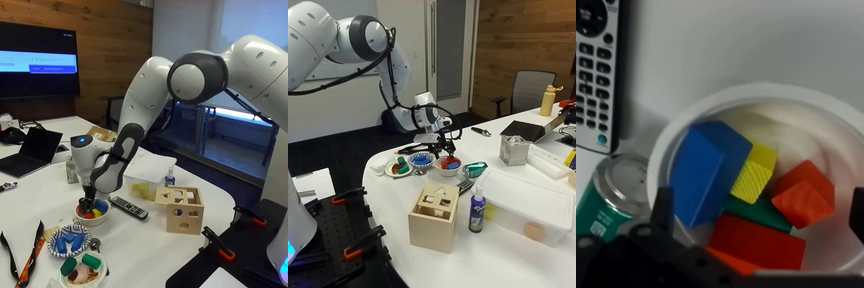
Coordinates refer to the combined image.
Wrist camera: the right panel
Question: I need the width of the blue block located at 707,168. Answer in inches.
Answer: roughly 1.5 inches

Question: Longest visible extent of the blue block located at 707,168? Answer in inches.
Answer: roughly 2.4 inches

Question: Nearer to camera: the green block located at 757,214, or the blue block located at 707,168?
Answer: the blue block

